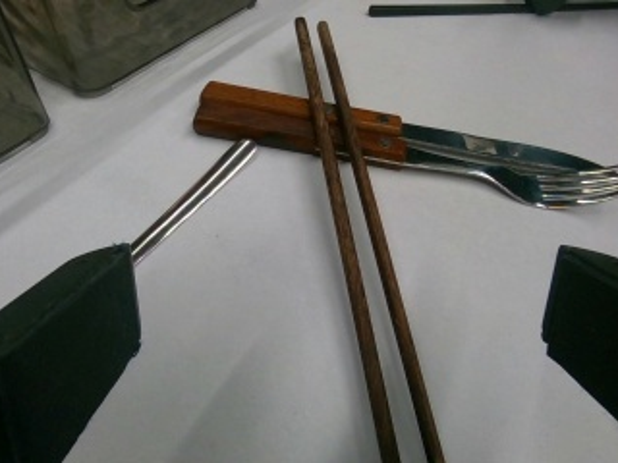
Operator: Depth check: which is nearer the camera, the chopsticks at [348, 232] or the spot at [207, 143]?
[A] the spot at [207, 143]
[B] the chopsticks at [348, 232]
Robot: [B]
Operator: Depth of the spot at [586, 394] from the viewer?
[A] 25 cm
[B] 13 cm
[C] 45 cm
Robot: [B]
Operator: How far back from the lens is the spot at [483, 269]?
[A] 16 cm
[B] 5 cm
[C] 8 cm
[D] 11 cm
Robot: [A]
